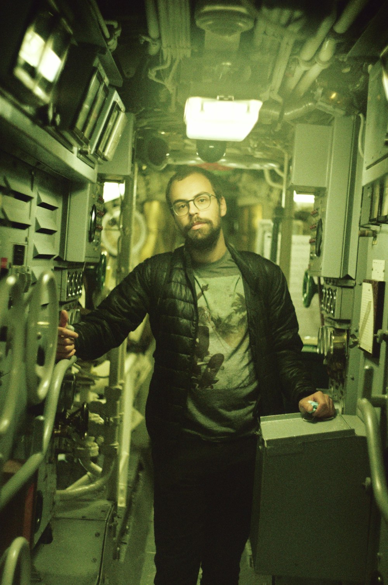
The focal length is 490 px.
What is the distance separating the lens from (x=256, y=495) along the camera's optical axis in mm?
2211

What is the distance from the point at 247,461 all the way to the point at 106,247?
3.19m

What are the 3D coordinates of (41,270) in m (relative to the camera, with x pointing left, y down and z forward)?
(0.72, -0.10, 2.31)

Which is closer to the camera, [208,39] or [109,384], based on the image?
[208,39]

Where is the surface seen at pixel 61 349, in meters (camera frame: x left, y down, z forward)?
(0.62, 0.26, 2.26)

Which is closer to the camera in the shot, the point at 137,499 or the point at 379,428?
the point at 379,428

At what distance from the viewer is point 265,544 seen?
81.5 inches

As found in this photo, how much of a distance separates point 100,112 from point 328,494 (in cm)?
204

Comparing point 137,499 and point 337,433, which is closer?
point 337,433

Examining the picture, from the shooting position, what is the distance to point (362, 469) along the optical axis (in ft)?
6.64

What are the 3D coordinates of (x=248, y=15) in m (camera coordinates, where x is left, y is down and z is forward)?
(-0.24, -1.20, 2.11)

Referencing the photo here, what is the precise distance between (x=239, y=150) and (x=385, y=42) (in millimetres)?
2078

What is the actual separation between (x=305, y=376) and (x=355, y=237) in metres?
0.94

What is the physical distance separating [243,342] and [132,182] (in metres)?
1.62

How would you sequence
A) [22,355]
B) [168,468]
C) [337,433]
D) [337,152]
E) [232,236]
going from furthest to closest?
[232,236], [337,152], [168,468], [337,433], [22,355]

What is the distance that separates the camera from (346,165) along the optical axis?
2.98 m

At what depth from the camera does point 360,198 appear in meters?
2.94

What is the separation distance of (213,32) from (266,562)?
7.74 feet

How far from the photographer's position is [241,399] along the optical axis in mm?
2500

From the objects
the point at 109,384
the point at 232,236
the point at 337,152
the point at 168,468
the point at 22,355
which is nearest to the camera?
the point at 22,355

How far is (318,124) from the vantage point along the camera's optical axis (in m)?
3.26

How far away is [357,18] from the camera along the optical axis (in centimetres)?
218

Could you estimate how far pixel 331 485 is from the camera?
204 cm
